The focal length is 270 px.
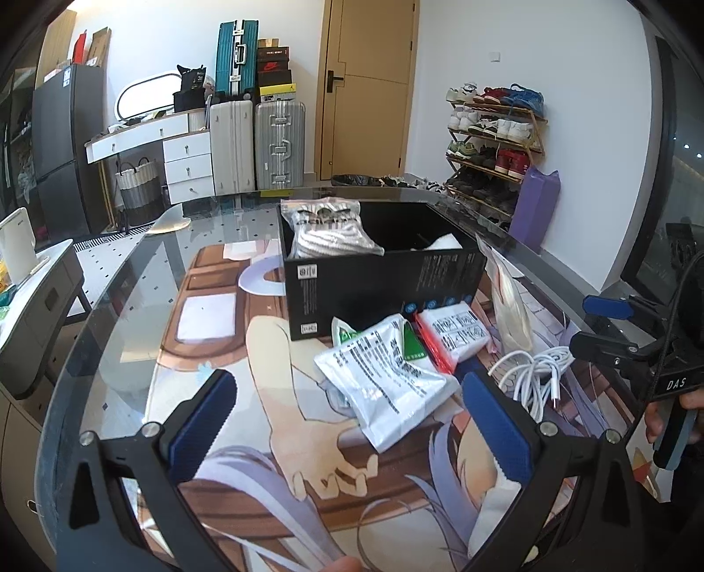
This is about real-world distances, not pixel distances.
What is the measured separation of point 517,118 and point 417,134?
1285 millimetres

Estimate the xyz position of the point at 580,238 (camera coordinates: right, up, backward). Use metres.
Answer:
(1.306, 0.310, -1.100)

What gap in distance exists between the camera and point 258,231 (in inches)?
15.41

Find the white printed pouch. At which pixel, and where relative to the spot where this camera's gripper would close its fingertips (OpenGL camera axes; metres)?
(383, 379), offset (0.021, -0.021, -0.039)

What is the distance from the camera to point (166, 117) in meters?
1.168

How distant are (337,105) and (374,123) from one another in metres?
0.400

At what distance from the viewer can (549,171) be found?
3.817 feet

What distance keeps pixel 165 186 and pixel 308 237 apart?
6.644 feet

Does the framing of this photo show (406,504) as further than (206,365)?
No

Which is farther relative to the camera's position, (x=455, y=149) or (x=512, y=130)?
(x=455, y=149)

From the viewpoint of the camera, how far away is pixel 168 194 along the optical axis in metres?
1.526

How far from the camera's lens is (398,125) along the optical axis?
2236mm

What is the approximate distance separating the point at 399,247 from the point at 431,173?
2.250 meters

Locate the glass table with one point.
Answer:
(127,286)

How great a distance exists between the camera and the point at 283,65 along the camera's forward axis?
1359 millimetres

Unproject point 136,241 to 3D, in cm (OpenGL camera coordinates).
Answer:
(-135.9, 32.7, -130.1)

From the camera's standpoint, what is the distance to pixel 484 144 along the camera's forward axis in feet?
4.831

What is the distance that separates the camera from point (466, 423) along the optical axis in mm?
158

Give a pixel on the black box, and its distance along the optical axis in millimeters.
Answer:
(378, 282), 198 millimeters

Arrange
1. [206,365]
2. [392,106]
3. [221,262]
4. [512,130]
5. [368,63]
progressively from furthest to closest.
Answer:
1. [392,106]
2. [368,63]
3. [512,130]
4. [221,262]
5. [206,365]

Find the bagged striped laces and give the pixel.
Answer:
(330, 233)
